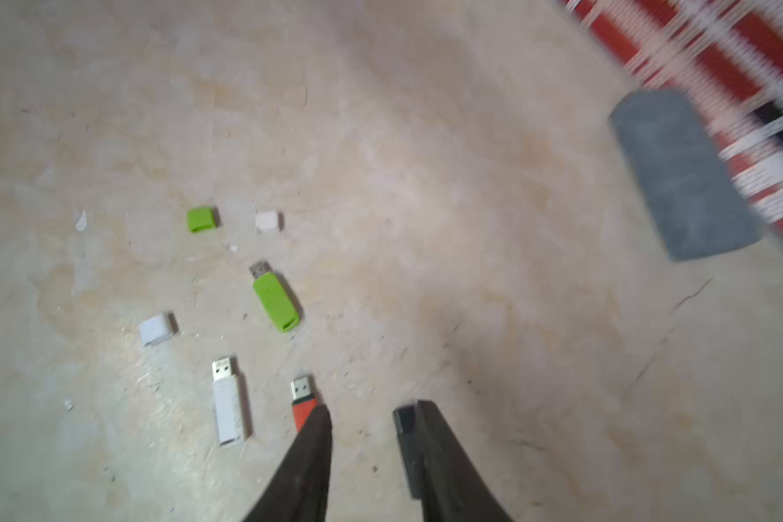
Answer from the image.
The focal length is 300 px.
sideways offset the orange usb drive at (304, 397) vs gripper 0.049 m to the left
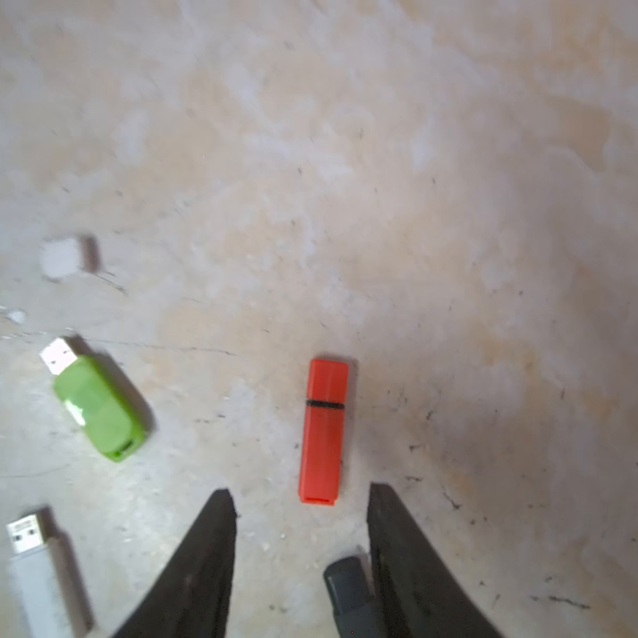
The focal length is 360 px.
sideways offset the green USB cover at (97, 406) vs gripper 0.086 m to the left
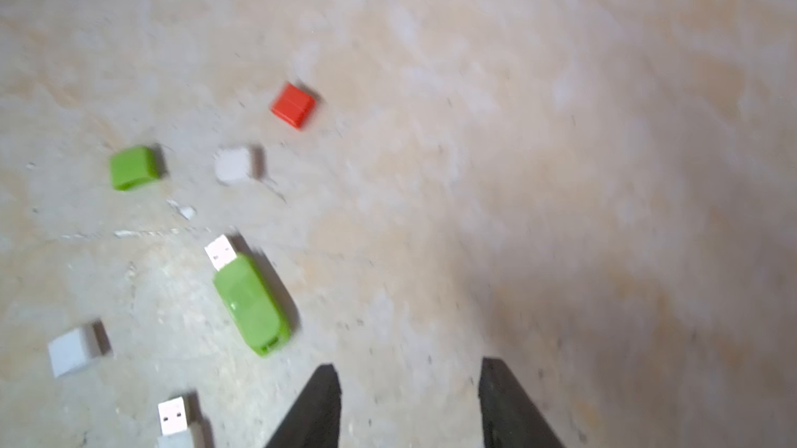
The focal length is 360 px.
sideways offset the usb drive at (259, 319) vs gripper 0.068 m to the left
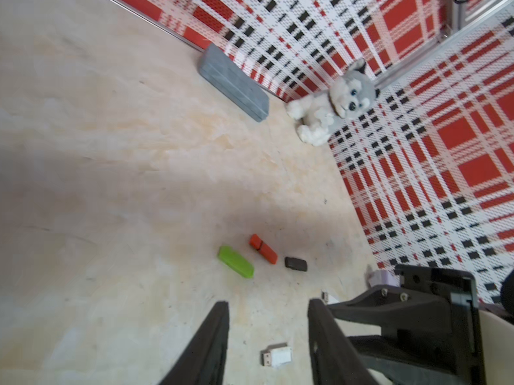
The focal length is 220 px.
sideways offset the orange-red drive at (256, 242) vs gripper 0.017 m to the left
